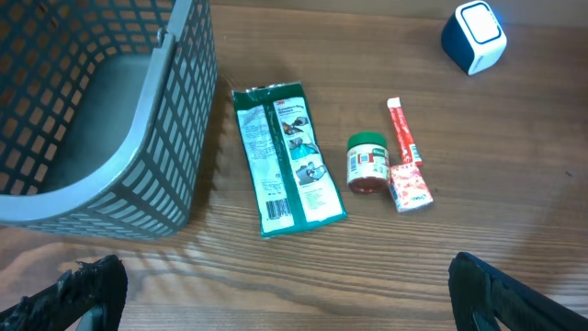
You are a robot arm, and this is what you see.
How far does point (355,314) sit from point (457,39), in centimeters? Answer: 57.0
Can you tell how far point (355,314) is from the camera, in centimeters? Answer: 42.4
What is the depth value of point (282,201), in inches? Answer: 18.8
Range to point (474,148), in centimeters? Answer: 55.3
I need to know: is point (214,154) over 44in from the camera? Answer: No.
